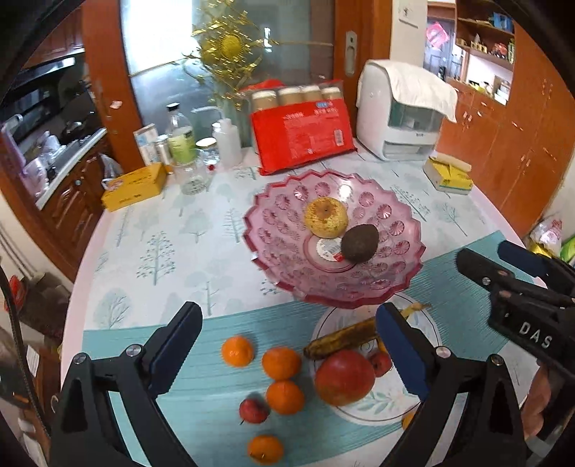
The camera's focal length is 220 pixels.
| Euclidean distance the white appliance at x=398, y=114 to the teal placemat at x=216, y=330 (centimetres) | 62.6 |
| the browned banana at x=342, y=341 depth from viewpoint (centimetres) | 23.9 |
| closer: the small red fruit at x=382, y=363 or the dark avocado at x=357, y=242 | small red fruit |
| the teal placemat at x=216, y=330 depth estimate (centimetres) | 28.4 |
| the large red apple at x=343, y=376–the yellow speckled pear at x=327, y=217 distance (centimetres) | 23.1 |
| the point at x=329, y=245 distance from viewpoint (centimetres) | 37.3 |
